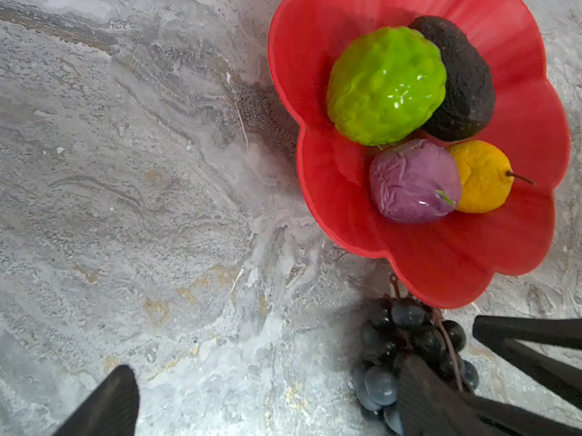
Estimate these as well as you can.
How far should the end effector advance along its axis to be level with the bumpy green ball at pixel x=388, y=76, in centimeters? 14.2cm
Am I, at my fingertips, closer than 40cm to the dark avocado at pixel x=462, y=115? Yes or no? Yes
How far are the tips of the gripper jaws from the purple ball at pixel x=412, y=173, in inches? 6.5in
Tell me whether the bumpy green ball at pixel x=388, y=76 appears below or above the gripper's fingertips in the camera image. Above
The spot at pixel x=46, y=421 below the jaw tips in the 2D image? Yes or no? Yes
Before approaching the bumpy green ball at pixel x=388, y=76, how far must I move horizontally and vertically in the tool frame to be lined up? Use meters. 0.071m right; 0.046m up
